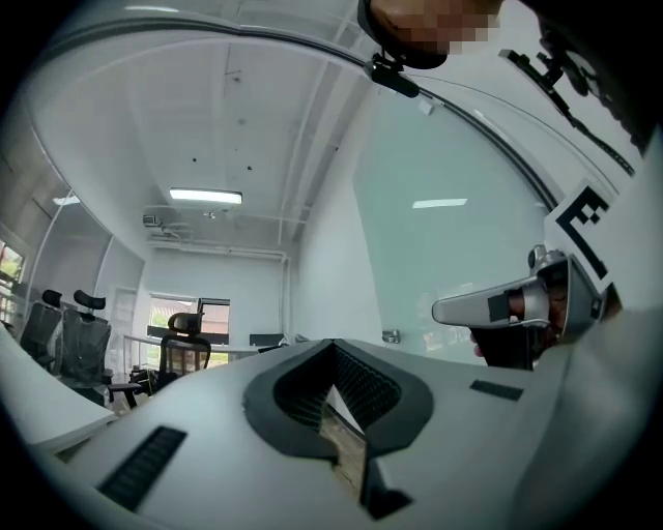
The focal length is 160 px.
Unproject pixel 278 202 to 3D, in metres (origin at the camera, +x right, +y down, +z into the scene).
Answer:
(-1.187, -1.393, 3.247)

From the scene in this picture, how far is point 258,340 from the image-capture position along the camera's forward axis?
9.908ft

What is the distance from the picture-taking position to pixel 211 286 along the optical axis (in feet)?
10.43

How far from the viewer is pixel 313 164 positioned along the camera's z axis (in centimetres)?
229.0

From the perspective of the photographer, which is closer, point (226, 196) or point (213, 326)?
point (226, 196)

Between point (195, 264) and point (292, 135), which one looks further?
point (195, 264)

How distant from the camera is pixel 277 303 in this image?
360.3 centimetres

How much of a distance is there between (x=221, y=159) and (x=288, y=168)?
4.109ft

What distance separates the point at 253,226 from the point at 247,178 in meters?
1.50

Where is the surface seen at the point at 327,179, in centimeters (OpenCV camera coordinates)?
(-6.4, -145.9, 247.9)

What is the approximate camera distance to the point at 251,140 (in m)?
1.97

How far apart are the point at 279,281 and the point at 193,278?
215.2 centimetres

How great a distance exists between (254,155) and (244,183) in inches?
26.79

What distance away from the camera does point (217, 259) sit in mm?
3406

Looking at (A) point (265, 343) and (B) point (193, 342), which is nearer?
(B) point (193, 342)

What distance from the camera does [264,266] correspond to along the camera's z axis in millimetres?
3825

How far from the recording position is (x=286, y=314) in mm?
3566
